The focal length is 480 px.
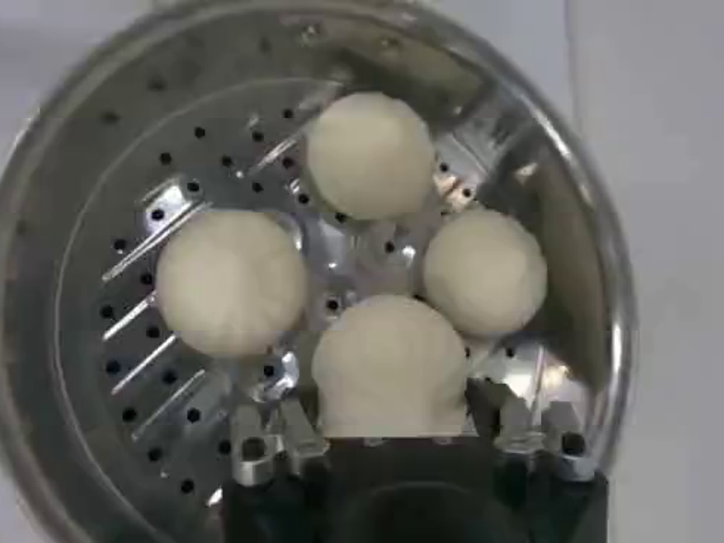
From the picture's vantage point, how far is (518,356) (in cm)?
28.5

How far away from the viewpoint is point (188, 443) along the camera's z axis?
0.248 m

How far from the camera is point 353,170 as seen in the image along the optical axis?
261mm

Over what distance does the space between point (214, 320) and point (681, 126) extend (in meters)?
0.445

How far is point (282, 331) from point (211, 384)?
0.051 m

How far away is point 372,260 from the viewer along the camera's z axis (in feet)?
0.951

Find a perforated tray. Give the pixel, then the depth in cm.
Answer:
(142, 396), 24.8 cm

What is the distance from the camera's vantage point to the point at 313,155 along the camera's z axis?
0.883 feet

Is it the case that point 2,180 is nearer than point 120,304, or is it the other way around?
point 2,180

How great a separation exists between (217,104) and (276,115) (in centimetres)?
3.5

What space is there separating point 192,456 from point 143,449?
0.078ft

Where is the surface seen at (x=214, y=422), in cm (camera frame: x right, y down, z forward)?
(-7.7, 7.9, 25.3)

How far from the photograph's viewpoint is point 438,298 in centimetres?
28.2

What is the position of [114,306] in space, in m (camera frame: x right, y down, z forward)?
(-0.130, 0.018, 0.253)

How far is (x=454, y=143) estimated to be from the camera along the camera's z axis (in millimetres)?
303

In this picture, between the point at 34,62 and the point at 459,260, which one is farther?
the point at 34,62

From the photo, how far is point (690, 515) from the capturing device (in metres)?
0.387

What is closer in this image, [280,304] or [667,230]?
[280,304]
